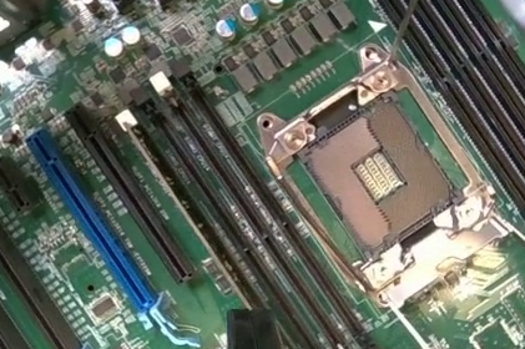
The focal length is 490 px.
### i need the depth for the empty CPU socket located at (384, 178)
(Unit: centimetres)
Maybe 22.1 centimetres.

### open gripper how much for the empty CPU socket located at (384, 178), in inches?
It's about 1.9 inches across.

